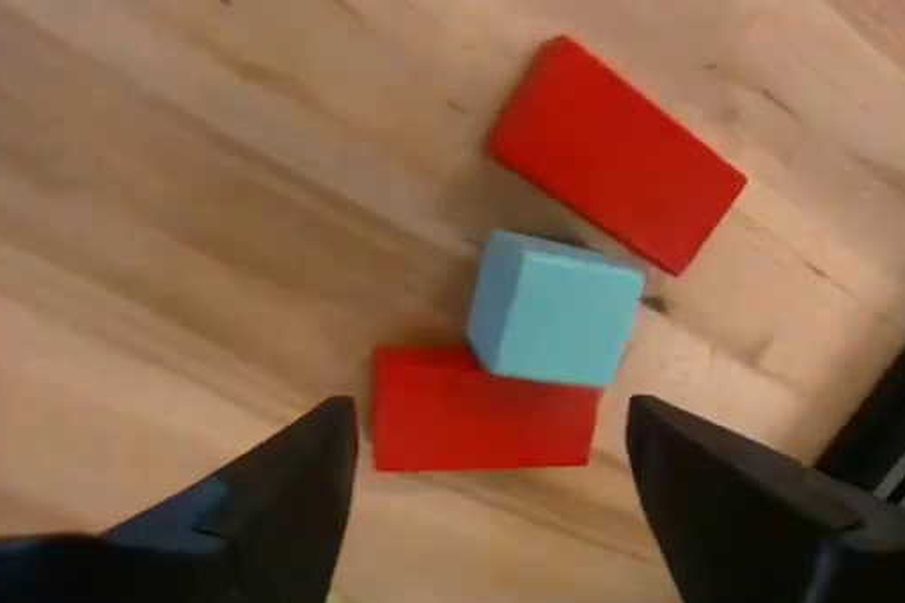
Operator: Which is safer from a crop that removes the bottom part of the photo, the small blue cube at (558,295) or the red block at (584,135)?
1) the small blue cube
2) the red block
Robot: 2
Operator: Printing this photo line by line beginning at the top, would the red block at (584,135) start printing later than the small blue cube at (558,295)?
1) no
2) yes
Robot: 1
